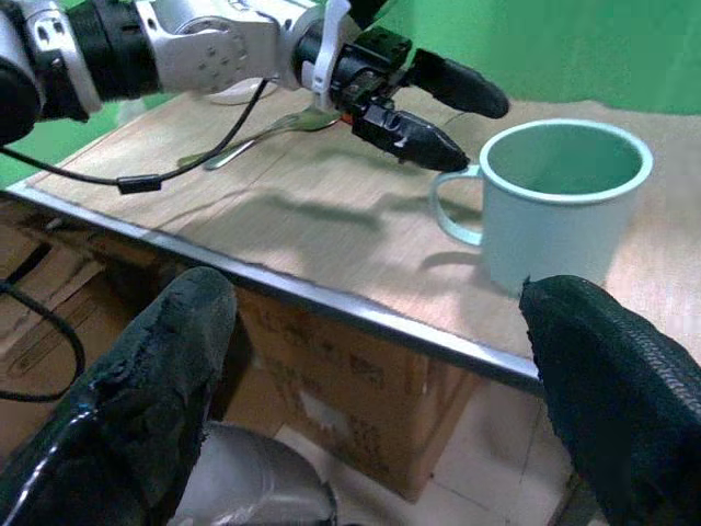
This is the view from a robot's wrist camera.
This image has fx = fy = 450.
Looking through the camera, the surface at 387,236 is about 13.4 in away.
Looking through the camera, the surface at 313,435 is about 34.3 in away.
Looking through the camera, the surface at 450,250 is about 12.6 in away.
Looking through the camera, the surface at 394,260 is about 12.7 in away.
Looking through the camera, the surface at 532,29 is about 17.0 in away.
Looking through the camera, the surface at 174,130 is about 21.4 in away.
